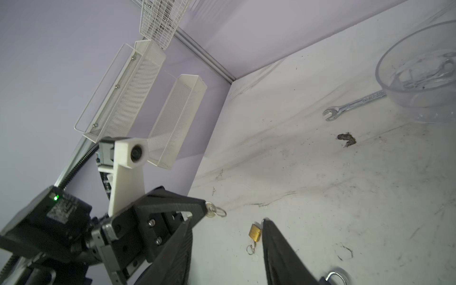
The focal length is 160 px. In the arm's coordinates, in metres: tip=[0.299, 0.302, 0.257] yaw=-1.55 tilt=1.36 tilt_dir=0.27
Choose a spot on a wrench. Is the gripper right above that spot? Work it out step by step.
Wrench: pixel (336, 110)
Going straight down, the gripper lands at: (364, 270)
Offset right in the image ≈ 0.082 m (measured in the arm's xy plane; from this camera angle, the point appears left of the landing spot)
Offset up in the image ≈ 0.229 m
Image right, in the arm's axes = (cos(yaw), sin(yaw)) = (cos(-1.55), sin(-1.55)) = (0.021, -1.000)
Image up, in the arm's axes = (-sin(yaw), cos(yaw)) = (1.000, 0.021)
Move = offset right * image right + offset up * image up = 0.082 * (0.021, -1.000) + 0.229 * (1.000, 0.021) = (0.231, -0.077) m
Goal = tip + move = (0.299, 0.302) + (0.231, -0.077) = (0.530, 0.225) m
Distance to move = sqrt(0.231^2 + (-0.077)^2) = 0.243 m
Lined up (within 0.02 m)? 0.243 >= 0.02, so no
